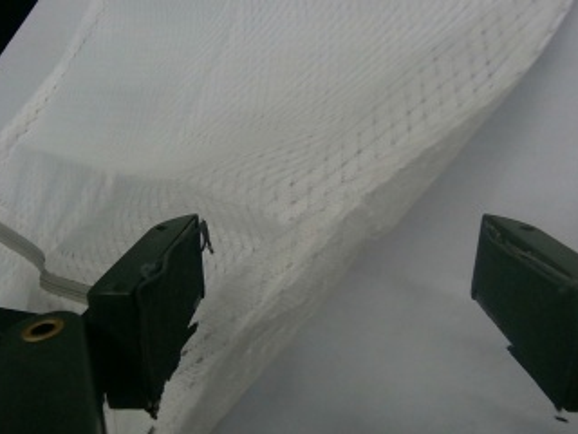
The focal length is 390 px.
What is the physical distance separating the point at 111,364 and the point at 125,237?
16.0 cm

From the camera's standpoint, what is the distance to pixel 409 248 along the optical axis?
0.161m

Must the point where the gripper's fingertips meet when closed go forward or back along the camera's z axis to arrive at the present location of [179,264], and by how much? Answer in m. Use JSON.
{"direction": "back", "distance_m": 0.026}

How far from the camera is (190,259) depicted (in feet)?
0.305

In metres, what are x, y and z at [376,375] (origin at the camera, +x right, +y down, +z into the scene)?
(0.033, 0.060, 0.148)

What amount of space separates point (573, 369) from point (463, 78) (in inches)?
5.47

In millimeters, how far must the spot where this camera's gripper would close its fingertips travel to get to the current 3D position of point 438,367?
70

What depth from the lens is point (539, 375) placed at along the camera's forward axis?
0.240 feet

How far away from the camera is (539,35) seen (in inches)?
6.36

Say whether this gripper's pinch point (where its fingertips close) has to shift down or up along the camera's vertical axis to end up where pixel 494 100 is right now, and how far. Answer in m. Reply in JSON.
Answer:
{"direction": "up", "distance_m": 0.055}

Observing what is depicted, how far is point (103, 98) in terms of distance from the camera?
1.018ft

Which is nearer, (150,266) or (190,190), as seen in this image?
(150,266)

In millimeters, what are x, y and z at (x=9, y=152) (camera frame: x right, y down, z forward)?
(-240, -55, 346)

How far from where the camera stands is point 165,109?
269 mm

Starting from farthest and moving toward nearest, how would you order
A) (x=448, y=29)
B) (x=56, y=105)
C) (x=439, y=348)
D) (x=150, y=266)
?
1. (x=56, y=105)
2. (x=448, y=29)
3. (x=439, y=348)
4. (x=150, y=266)

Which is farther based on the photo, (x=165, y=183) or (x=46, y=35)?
(x=46, y=35)

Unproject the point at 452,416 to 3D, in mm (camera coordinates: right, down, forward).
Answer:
(56, 69, 132)

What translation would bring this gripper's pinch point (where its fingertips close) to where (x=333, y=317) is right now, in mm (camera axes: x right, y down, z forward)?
(5, 36, 52)

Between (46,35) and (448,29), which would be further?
(46,35)

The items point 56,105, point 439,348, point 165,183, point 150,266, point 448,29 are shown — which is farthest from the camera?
point 56,105

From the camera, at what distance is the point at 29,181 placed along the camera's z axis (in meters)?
0.312

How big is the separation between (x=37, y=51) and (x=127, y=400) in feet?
1.447

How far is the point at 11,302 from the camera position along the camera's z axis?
266 mm

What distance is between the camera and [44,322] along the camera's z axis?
6.7 centimetres

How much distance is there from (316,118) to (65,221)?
7.21 inches

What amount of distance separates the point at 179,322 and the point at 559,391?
2.92 inches

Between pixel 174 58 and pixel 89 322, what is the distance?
25.8 cm
